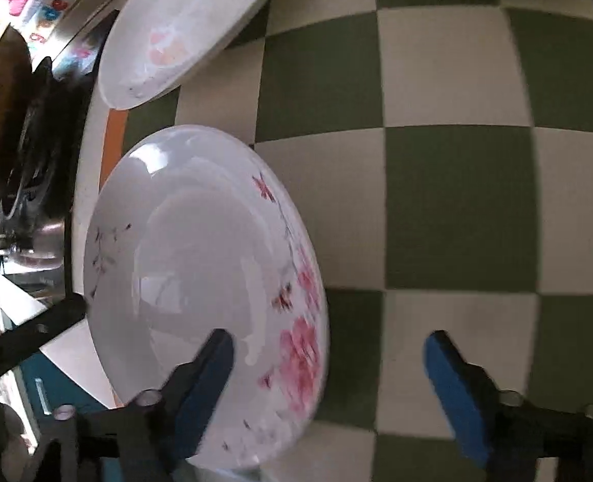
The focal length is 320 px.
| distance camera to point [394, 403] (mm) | 138 |
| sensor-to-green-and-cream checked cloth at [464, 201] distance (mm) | 127 |
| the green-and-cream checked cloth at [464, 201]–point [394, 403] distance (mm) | 105 |
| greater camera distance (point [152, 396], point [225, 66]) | point [225, 66] |
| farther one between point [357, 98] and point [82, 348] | point [82, 348] |
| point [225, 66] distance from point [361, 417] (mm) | 234 |
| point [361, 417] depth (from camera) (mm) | 146 |
